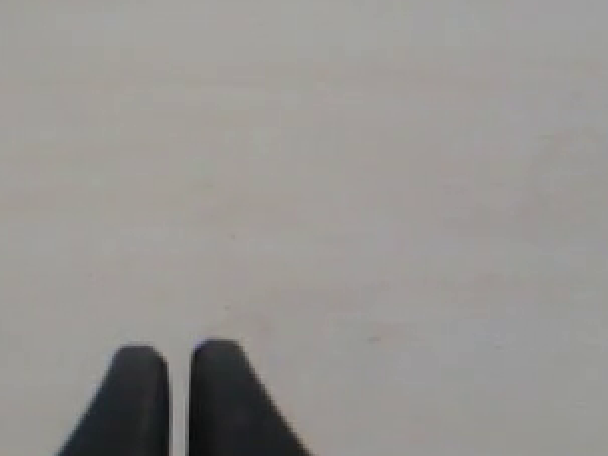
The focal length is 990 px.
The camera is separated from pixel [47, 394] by 320 millimetres.
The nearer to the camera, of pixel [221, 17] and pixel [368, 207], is pixel [368, 207].
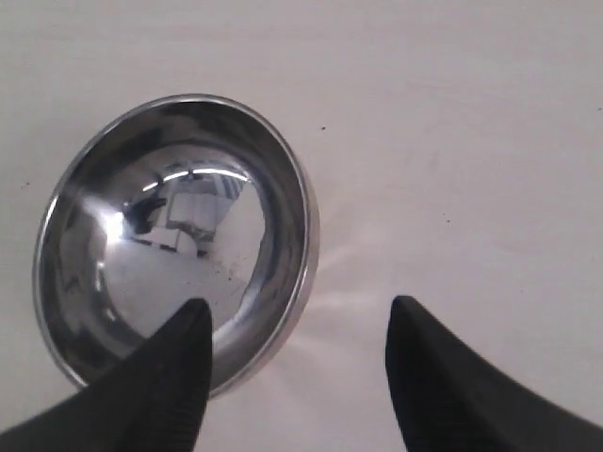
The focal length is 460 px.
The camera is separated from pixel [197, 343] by 103 millimetres.
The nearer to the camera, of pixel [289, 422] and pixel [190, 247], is pixel [289, 422].
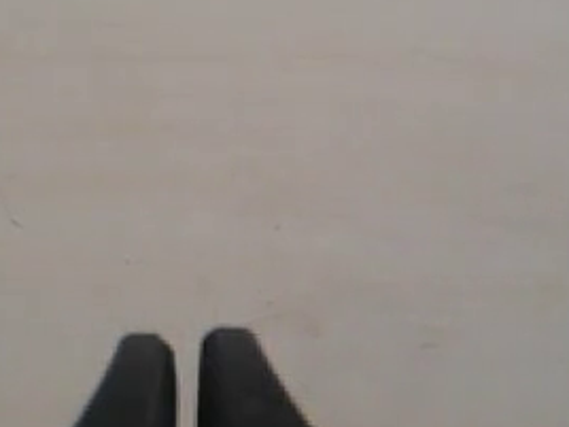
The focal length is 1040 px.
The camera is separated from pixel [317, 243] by 374 millimetres.
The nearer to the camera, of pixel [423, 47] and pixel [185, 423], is pixel [185, 423].
